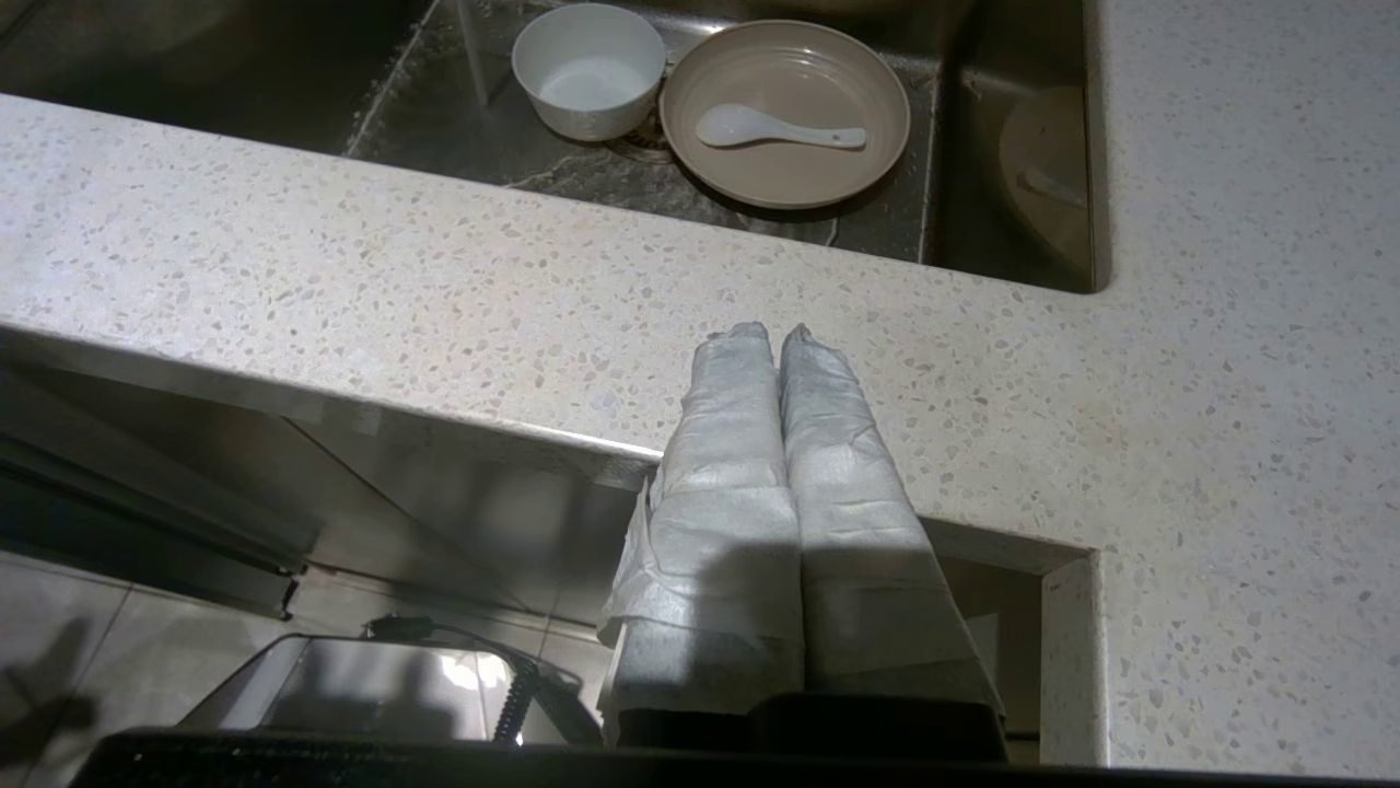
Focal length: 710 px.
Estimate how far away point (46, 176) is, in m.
0.238
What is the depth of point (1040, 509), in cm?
19.5
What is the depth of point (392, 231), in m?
0.227
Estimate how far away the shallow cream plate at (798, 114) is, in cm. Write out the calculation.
Real span ~ 18.3 cm
Edges: (660, 114), (909, 114)
Span in the image = 909 - 660 = 249 px
Distance = focal length * real span / span in the image = 710 * 18.3 / 249 = 52.2 cm
